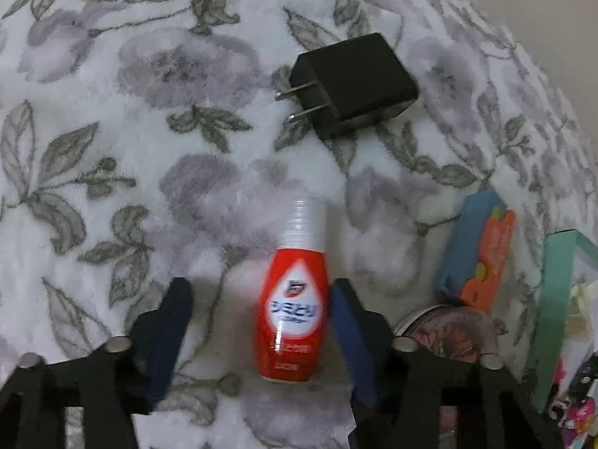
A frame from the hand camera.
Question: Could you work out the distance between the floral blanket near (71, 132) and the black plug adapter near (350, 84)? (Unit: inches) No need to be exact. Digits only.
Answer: 5

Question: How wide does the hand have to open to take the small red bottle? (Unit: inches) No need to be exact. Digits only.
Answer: 1

